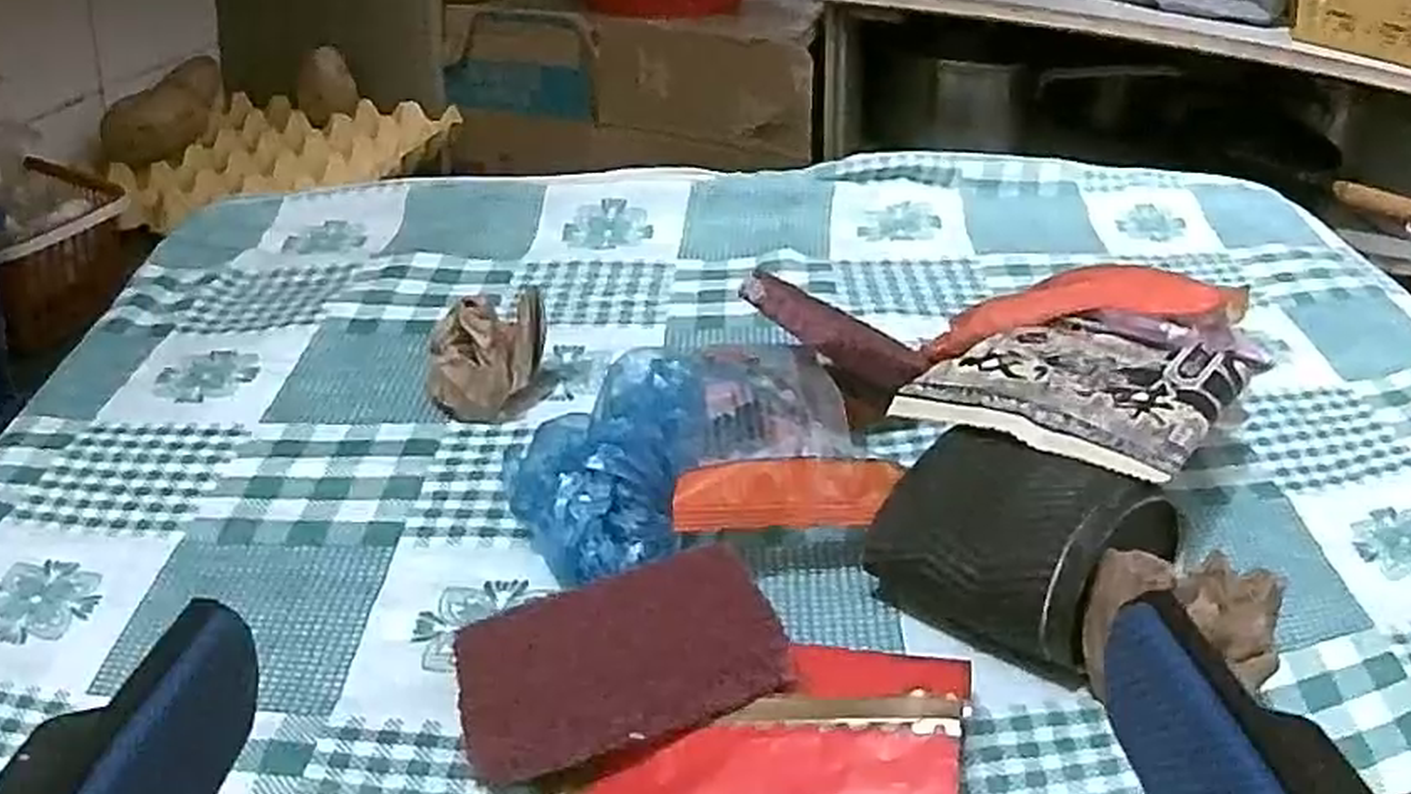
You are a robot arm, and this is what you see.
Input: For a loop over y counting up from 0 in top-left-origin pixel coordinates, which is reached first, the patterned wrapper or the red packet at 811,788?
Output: the patterned wrapper
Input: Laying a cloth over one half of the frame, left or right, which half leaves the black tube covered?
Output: right
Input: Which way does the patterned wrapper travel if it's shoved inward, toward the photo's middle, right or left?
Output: left
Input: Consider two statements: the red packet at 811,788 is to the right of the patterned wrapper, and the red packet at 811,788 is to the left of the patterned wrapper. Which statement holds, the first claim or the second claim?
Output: the second claim
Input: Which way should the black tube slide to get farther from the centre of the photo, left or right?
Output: right
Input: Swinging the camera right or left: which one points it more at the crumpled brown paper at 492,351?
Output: left
